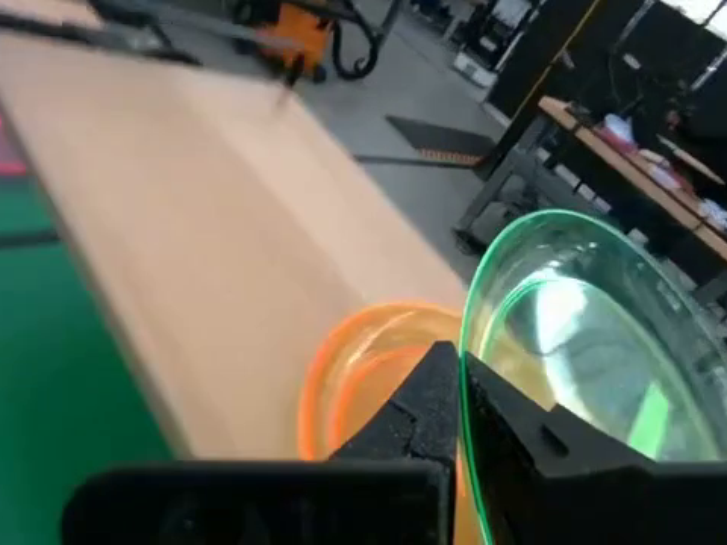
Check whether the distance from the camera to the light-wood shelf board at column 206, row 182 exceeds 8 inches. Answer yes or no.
Yes.
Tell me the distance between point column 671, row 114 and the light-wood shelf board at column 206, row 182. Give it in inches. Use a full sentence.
Measured point to point, point column 671, row 114 and the light-wood shelf board at column 206, row 182 are 114.4 inches apart.
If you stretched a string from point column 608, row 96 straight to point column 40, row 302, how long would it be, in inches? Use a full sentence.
The vector from point column 608, row 96 to point column 40, row 302 has a length of 114.0 inches.
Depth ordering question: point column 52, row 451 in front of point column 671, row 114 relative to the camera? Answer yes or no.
Yes.
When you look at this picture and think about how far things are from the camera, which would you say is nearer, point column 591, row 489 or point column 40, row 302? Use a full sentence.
Looking at point column 591, row 489 and point column 40, row 302, what sits nearer the lens is point column 591, row 489.
